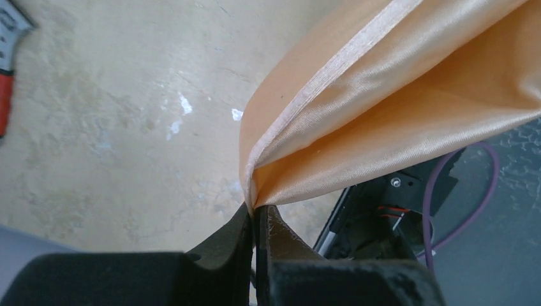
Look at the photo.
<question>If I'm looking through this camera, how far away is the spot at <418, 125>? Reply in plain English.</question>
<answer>The depth is 113 mm.</answer>
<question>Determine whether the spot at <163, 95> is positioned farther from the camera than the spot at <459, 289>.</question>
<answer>No.</answer>
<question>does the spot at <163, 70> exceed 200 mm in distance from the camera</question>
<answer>Yes.</answer>
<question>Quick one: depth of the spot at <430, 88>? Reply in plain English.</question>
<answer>The camera is 126 mm from the spot at <430, 88>.</answer>
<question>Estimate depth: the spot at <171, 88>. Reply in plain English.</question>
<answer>I'd say 361 mm.</answer>
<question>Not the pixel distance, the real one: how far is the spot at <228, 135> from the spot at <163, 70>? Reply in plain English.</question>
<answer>~118 mm</answer>
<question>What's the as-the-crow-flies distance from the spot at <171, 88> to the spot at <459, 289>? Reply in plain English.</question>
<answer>552 mm</answer>
